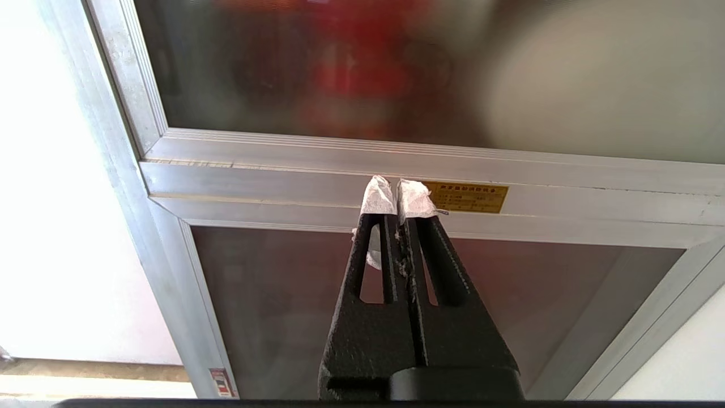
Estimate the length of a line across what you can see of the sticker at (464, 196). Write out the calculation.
Real size ≈ 2.9 cm
Opposite edges: (464, 211), (465, 183)
Size in the image = √((465 - 464)² + (211 - 183)²) = 28 px
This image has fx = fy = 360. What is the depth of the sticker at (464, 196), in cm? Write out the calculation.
Depth = focal length × real size / size in the image = 360 × 2.9 / 28 = 37.3 cm
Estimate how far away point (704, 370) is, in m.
0.455
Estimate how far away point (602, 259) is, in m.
0.441
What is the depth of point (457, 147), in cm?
33.7
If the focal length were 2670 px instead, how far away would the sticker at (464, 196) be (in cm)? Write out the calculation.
Depth = focal length × real size / size in the image = 2670 × 2.9 / 28 = 276.5 cm
